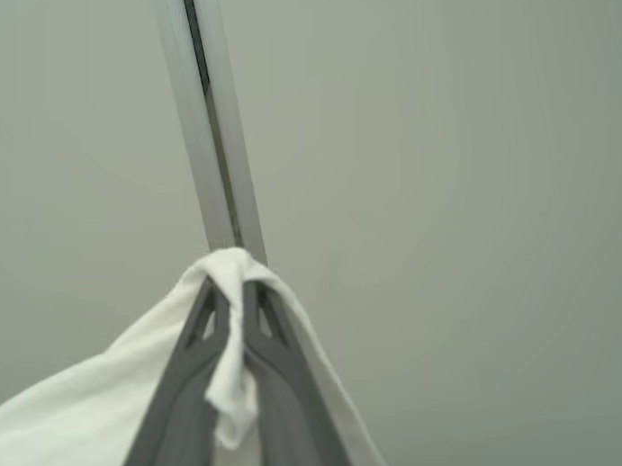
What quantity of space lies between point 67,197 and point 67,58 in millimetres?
153

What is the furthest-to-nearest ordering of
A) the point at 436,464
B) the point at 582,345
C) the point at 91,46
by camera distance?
the point at 436,464 > the point at 582,345 > the point at 91,46

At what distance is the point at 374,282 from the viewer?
484mm

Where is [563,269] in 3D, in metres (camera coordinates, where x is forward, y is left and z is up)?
(0.469, -0.235, -0.035)

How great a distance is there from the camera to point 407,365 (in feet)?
1.67

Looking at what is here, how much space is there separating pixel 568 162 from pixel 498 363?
210 mm

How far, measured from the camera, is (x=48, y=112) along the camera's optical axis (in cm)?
44.7

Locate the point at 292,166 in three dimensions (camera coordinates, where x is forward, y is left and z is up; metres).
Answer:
(0.455, 0.020, 0.067)

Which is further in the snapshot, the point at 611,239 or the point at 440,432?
the point at 440,432

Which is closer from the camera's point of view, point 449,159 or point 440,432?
point 449,159

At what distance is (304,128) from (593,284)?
0.31 m

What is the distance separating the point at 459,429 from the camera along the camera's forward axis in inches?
20.70

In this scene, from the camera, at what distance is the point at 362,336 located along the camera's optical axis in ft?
1.65

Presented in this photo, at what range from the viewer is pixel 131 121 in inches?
17.67

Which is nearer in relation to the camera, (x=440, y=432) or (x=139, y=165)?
(x=139, y=165)

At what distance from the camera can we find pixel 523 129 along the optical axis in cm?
43.6

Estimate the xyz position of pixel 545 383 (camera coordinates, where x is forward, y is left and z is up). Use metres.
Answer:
(0.503, -0.238, -0.156)

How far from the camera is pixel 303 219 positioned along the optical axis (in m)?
0.47

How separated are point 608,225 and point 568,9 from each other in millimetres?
192

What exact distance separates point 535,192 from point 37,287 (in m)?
0.56

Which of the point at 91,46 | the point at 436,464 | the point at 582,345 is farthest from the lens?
the point at 436,464

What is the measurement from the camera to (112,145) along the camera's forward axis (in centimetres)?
45.5

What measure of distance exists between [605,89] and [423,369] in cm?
30.9
